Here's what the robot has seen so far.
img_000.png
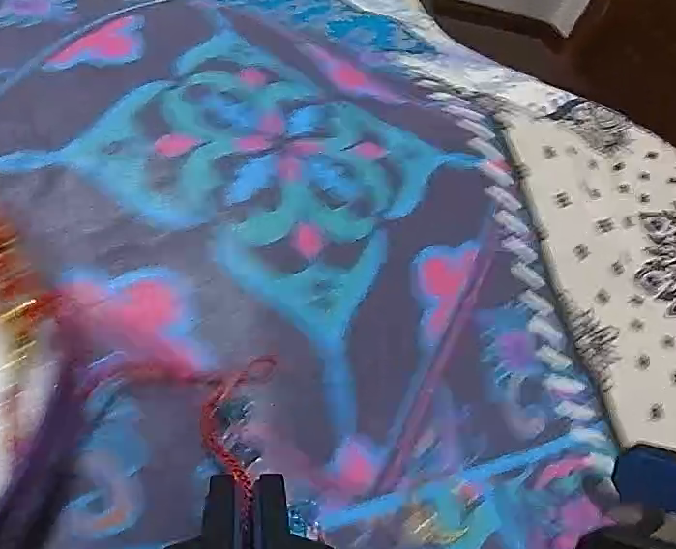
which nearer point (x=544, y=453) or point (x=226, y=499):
Point (x=226, y=499)
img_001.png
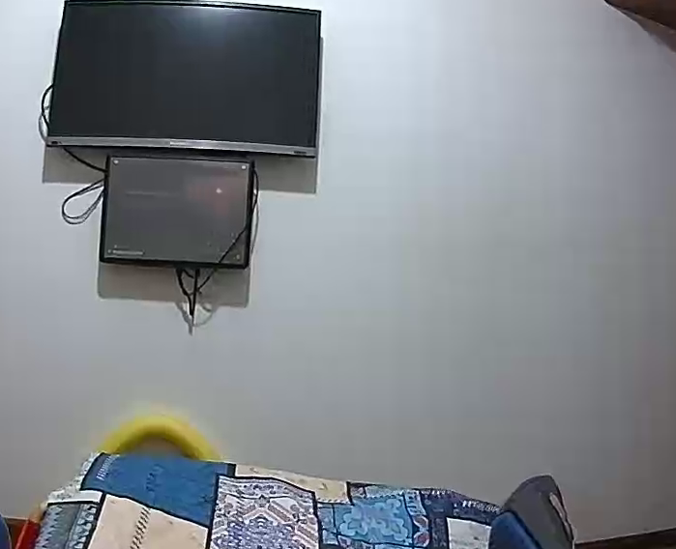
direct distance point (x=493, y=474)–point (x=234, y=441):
841 mm
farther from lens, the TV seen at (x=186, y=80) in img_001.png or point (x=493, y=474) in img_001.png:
Point (x=493, y=474) in img_001.png
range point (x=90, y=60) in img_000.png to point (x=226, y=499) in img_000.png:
131 mm
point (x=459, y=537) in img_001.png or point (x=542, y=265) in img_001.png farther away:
Point (x=542, y=265) in img_001.png
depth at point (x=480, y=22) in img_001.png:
1781 mm
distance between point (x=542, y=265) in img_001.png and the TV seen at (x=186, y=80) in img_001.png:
1195 mm
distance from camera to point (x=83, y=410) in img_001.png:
1525 mm
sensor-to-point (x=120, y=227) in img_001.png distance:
1476 mm
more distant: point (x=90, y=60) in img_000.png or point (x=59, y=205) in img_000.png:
Point (x=90, y=60) in img_000.png
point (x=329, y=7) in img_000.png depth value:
464 mm
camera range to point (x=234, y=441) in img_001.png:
1620 mm
